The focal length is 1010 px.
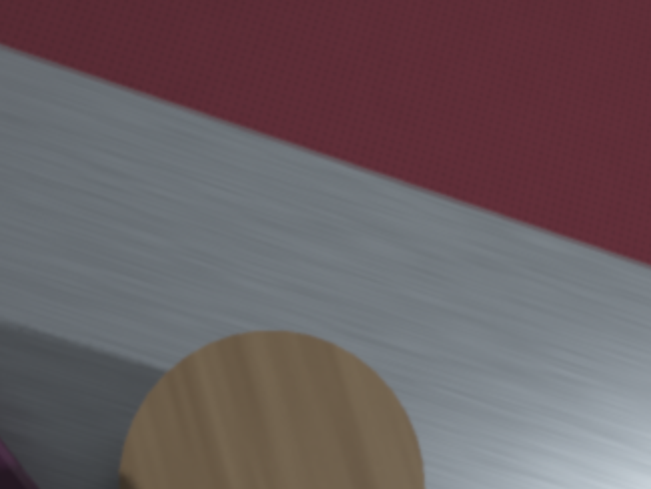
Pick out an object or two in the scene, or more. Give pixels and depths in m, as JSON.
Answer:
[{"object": "cylinder", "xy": [261, 455], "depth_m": 0.135}]

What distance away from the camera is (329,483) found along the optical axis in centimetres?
13.6

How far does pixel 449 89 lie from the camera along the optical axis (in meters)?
1.20

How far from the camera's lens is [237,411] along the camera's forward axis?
0.14 m

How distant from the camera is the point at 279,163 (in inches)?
8.21

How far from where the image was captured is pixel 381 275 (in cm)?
20.5

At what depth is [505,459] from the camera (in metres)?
0.20

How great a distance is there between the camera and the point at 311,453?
0.14 meters

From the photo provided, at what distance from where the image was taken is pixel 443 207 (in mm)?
213
